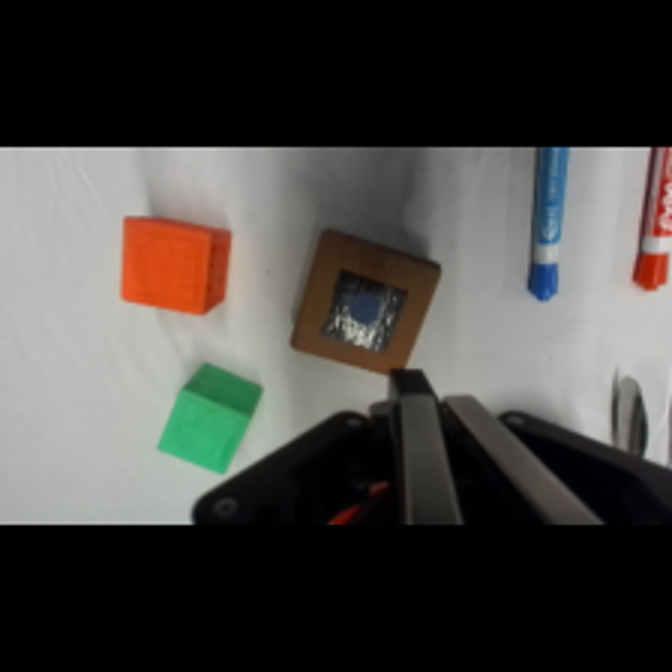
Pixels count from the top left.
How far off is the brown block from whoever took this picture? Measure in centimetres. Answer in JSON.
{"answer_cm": 25.4}
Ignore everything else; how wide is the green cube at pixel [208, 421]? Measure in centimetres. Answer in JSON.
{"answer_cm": 5.3}
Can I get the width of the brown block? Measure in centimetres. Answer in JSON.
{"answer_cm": 8.8}
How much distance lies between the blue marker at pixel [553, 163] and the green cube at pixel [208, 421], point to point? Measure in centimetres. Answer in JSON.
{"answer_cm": 31.5}
